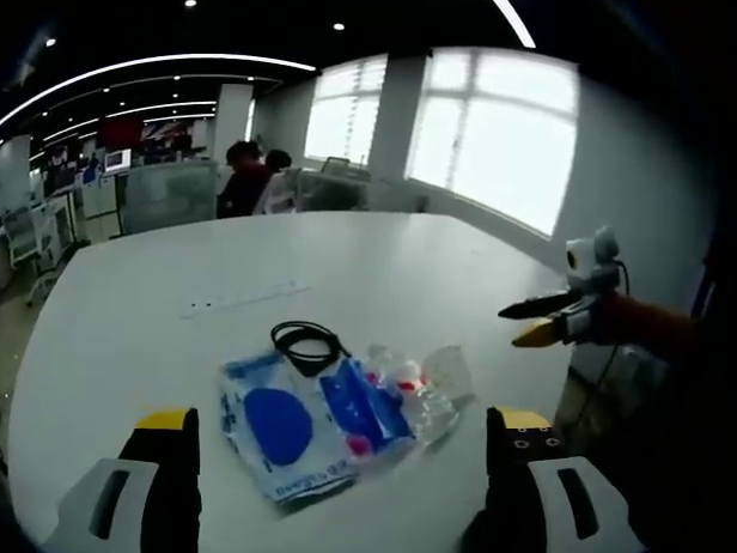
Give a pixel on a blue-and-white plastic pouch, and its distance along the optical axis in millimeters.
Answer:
(279, 427), 255 millimeters

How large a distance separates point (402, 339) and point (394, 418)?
20.3 centimetres

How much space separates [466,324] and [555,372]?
10.42 inches

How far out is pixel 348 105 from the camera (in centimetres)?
339.6

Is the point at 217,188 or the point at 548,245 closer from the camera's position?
the point at 217,188

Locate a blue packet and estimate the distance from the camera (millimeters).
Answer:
[360, 407], 285 millimeters

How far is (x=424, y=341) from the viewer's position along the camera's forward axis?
477 mm

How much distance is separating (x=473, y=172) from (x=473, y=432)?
2.530m

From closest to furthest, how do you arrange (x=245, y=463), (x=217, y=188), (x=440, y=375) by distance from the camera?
(x=245, y=463), (x=440, y=375), (x=217, y=188)

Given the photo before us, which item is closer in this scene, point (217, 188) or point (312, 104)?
point (217, 188)

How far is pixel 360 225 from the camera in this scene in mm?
1073

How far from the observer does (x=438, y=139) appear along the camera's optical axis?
2487mm

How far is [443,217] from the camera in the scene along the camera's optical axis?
1650 millimetres

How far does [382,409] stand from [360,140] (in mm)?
3771

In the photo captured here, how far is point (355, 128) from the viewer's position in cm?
338.9

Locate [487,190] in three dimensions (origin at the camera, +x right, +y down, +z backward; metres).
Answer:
(1.171, -0.845, -2.198)

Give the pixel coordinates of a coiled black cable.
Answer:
[306,342]

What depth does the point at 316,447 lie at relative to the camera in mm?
247

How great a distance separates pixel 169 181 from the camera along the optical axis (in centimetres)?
78.1

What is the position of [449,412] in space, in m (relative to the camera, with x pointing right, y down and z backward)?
(0.116, 0.187, -0.306)
